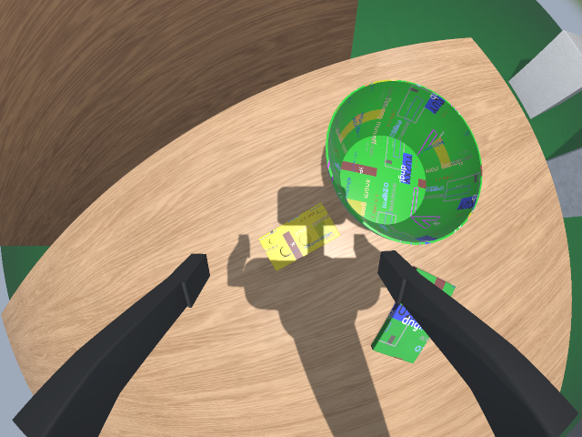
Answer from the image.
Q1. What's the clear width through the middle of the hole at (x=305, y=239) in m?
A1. 0.011 m

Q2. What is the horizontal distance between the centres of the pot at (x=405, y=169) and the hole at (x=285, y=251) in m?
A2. 0.120 m

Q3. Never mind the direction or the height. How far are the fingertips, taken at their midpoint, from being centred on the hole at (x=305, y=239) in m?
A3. 0.012 m

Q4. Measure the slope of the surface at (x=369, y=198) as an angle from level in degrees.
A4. 0 degrees

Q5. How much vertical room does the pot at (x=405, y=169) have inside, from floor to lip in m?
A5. 0.075 m

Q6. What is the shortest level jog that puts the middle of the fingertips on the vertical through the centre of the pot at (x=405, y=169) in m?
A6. 0.107 m

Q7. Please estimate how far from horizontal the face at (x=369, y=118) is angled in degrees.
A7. 77 degrees

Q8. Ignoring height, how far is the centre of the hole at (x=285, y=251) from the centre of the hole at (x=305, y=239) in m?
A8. 0.021 m

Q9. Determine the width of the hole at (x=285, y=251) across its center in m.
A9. 0.010 m

